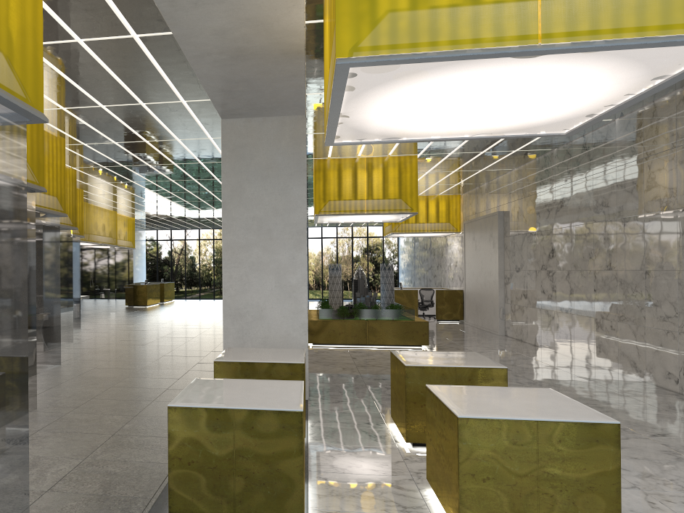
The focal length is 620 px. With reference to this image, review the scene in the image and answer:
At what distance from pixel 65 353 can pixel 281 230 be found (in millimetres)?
9087

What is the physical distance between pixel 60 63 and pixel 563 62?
7548 millimetres

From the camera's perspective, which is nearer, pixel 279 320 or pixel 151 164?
pixel 279 320

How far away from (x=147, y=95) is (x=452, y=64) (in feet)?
25.7

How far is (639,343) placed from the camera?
609 inches

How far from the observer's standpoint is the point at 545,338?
20835 mm

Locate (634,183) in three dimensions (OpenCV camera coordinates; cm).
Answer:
(621, -158, 1566)

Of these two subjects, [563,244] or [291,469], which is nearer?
[291,469]

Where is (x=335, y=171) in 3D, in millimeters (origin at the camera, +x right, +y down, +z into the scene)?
(-237, -2632, 19825)

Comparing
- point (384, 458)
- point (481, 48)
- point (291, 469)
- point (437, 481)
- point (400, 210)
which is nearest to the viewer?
point (481, 48)

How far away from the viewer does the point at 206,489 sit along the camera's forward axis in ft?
18.7

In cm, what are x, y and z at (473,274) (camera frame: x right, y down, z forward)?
(534, 79, 2841)

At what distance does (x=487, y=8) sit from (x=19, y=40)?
3858mm

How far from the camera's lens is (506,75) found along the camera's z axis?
19.7 feet

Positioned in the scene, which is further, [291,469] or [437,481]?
[437,481]

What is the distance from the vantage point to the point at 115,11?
792 centimetres

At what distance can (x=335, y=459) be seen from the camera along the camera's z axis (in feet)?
26.7

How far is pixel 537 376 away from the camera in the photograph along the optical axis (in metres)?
15.5

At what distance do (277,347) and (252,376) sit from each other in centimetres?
308

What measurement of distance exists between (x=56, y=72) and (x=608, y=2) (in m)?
8.31

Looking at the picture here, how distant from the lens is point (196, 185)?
2456cm

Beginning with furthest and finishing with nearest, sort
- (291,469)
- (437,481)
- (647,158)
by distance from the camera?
1. (647,158)
2. (437,481)
3. (291,469)

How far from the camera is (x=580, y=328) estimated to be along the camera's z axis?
1840 cm
